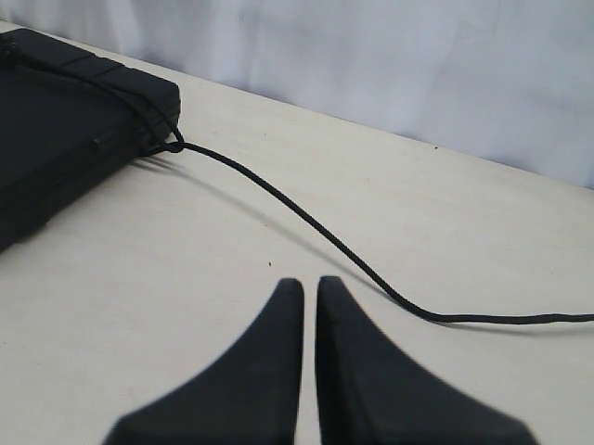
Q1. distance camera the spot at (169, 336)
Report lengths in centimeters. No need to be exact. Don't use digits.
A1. thirty-two centimetres

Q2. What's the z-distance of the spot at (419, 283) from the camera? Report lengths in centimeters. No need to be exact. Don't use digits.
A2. forty-three centimetres

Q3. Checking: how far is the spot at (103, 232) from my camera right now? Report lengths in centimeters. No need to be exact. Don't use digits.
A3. thirty-nine centimetres

